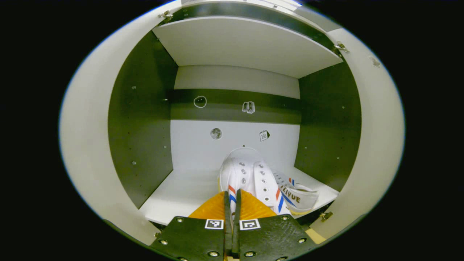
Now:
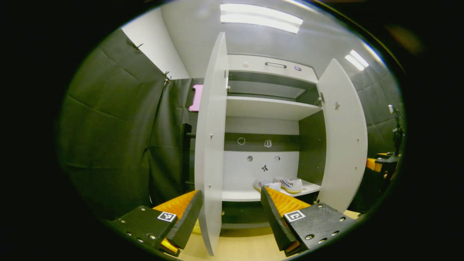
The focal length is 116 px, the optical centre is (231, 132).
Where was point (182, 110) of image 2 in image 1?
hidden
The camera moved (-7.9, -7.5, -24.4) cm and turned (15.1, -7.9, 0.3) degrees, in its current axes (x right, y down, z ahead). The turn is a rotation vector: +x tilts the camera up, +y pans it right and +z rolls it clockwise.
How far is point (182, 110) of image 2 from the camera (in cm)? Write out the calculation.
Match in image 1: hidden, so can't triangulate
Depth: about 108.1 cm
